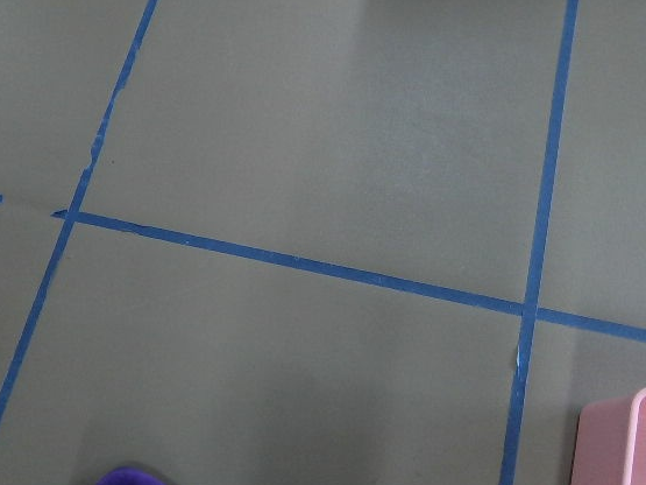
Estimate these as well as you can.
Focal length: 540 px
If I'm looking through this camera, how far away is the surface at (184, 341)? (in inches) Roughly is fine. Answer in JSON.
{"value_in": 17}
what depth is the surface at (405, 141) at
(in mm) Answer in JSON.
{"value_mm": 473}
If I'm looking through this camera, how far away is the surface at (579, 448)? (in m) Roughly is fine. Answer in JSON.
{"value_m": 0.39}
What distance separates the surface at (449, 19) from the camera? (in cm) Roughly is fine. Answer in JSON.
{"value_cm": 50}
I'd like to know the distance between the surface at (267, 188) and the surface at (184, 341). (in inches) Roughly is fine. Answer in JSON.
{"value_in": 6}
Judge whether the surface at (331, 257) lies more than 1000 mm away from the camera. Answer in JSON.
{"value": false}
